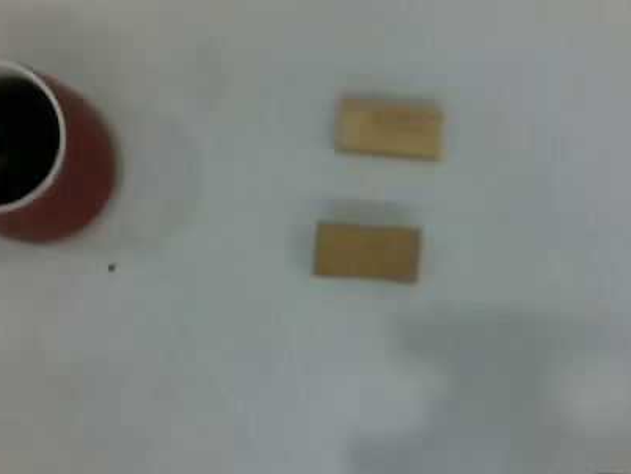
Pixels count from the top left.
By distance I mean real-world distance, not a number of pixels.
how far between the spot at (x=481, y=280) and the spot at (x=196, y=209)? Approximately 17.7 centimetres.
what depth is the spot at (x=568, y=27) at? The spot at (x=568, y=27) sits about 58.5 centimetres away.
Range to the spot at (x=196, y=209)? Roughly 58.4 centimetres from the viewpoint.
